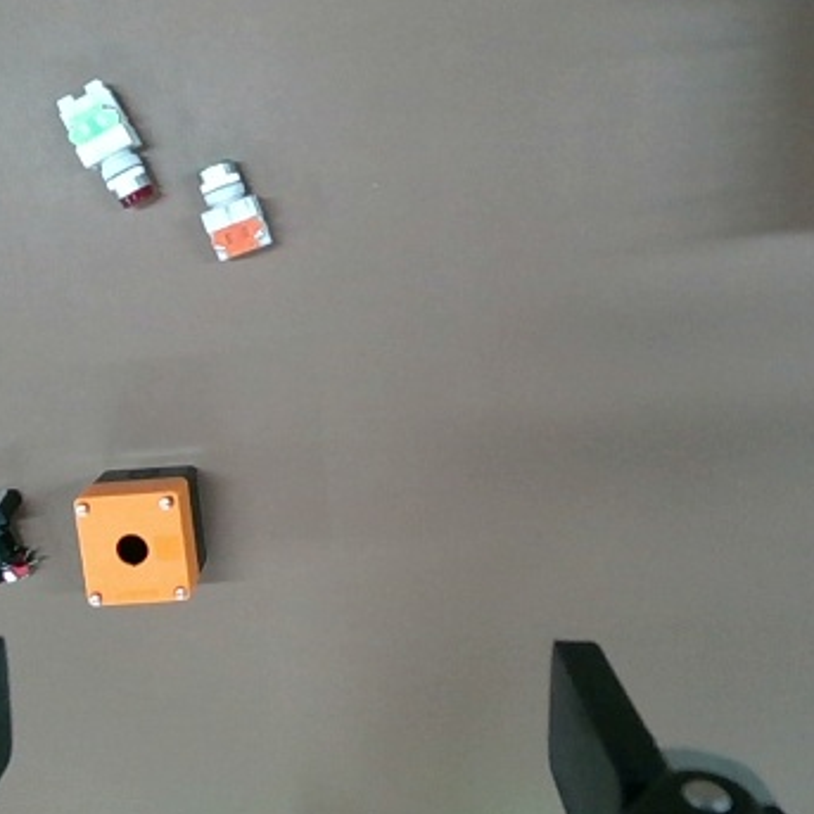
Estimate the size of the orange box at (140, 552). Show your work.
True size ~ 8.8 cm
Endpoints: (136, 471), (144, 602)
Size in the image = sqrt((144 - 136)**2 + (602 - 471)**2) = 131 px
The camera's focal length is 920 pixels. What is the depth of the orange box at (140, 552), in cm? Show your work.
Distance from the camera = focal length * true size / size in the image = 920 * 8.8 / 131 = 61.8 cm
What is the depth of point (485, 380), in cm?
65.1
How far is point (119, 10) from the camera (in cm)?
62.2
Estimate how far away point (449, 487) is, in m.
0.66
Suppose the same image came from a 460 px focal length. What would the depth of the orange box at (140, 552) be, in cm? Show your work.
Distance from the camera = focal length * true size / size in the image = 460 * 8.8 / 131 = 30.9 cm
